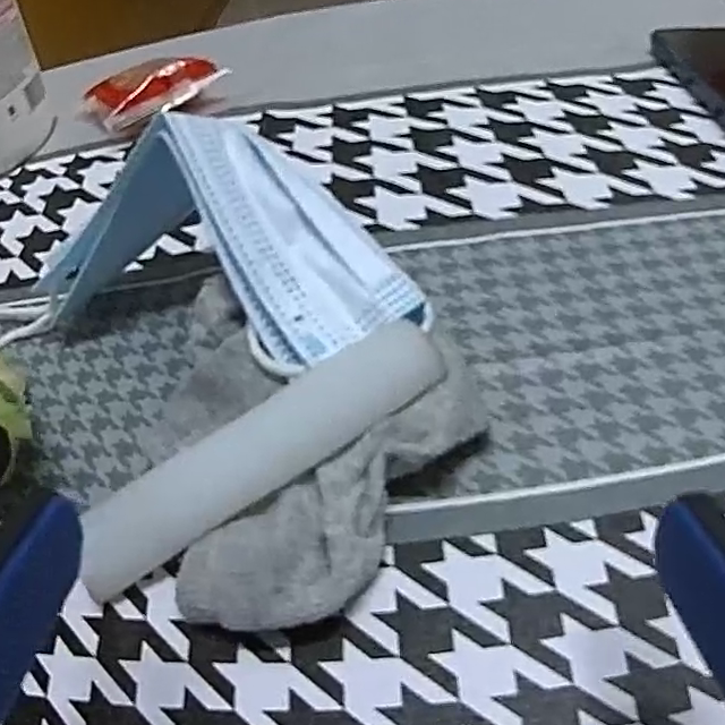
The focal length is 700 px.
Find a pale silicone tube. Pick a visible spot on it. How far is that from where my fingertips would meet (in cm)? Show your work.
Where the fingertips would meet: pixel (372, 487), depth ≈ 12.9 cm
Pale silicone tube: pixel (367, 382), depth ≈ 17.5 cm
Ahead = object depth - fingertip depth = 17.5 - 12.9 = 4.6 cm
Right of the fingertips ≈ -0.1 cm
Down from the fingertips ≈ -1.5 cm
Distance = sqrt(ahead^2 + right^2 + down^2) = sqrt(4.6^2 + (-0.1)^2 + (-1.5)^2) = 4.8 cm
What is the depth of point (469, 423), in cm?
17.1
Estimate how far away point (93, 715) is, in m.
0.133
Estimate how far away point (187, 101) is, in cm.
37.8
